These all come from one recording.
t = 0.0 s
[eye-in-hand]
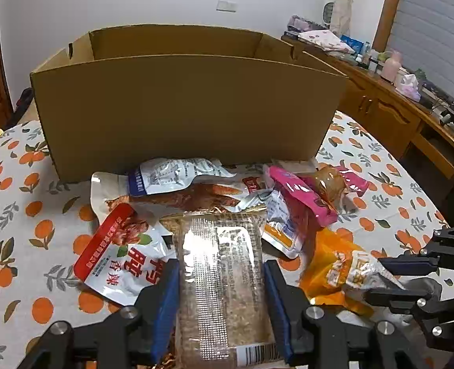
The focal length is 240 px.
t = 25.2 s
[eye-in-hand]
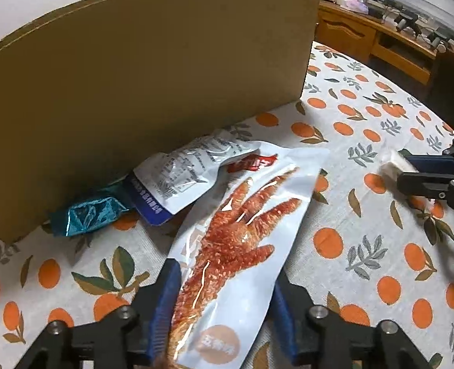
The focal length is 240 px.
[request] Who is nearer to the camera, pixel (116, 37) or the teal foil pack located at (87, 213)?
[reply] Pixel (116, 37) is closer to the camera.
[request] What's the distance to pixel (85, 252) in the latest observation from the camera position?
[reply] 13.0cm or so.
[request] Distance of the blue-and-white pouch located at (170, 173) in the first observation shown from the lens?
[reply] Its depth is about 18.9cm.
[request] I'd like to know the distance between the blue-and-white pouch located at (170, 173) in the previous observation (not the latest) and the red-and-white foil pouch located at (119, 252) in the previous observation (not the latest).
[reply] About 7.2cm.
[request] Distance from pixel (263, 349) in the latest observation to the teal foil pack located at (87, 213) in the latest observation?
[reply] Just about 12.5cm.
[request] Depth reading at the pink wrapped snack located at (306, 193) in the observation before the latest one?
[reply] 21.2cm from the camera.
